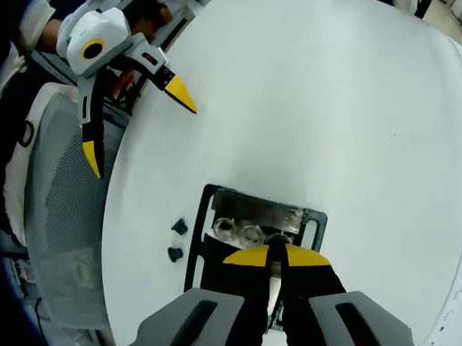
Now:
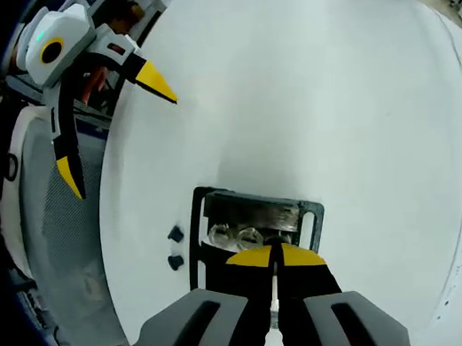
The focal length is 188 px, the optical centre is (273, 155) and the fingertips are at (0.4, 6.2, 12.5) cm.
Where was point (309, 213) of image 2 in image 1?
[312, 221]
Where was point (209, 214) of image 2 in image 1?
[217, 206]
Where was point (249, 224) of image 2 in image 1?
[254, 221]
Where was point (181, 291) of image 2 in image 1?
[175, 284]
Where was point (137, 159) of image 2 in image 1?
[150, 153]
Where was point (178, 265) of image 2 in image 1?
[177, 258]
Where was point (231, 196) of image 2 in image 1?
[240, 193]
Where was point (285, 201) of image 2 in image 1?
[290, 205]
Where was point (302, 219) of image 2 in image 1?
[305, 226]
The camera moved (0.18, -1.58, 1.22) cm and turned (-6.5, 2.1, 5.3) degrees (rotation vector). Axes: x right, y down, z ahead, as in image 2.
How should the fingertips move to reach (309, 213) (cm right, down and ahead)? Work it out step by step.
Same point in image 1: (312, 221)
Lens distortion: small
With the camera's turn undone = (312, 221) rotated by (6.5, -2.1, -5.3) degrees = (308, 194)
Disparity in y = 194 − 213 = -19 px
Pixels from centre = 194 − 155 = 39 px
Depth = (focal length × move down − pixels from centre × move ahead) / disparity = (188 × (-1.58) − 39 × 1.22) / (-19) = (-297.04 − 47.58) / (-19) = -344.62 / (-19) = 18.1 cm
Right of the camera ≈ 3.6 cm
Down from the camera ≈ 5.8 cm
Offset = (right, down, depth) − fingertips = (3.6, 5.8, 18.1) − (0.4, 6.2, 12.5) = (3.2, -0.4, 5.6) cm
Between the fingers? no
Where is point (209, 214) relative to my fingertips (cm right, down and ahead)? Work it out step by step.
Same point in image 1: (217, 206)
Lens distortion: small
With the camera's turn undone = (217, 206) rotated by (6.5, -2.1, -5.3) degrees = (215, 189)
Disparity in y = 189 − 214 = -25 px
Pixels from centre = 189 − 155 = 34 px
Depth = (focal length × move down − pixels from centre × move ahead) / disparity = (188 × (-1.58) − 34 × 1.22) / (-25) = (-297.04 − 41.48) / (-25) = -338.52 / (-25) = 13.5 cm
Right of the camera ≈ -4.9 cm
Down from the camera ≈ 4.5 cm
Offset = (right, down, depth) − fingertips = (-4.9, 4.5, 13.5) − (0.4, 6.2, 12.5) = (-5.3, -1.7, 1.0) cm
Between the fingers? no
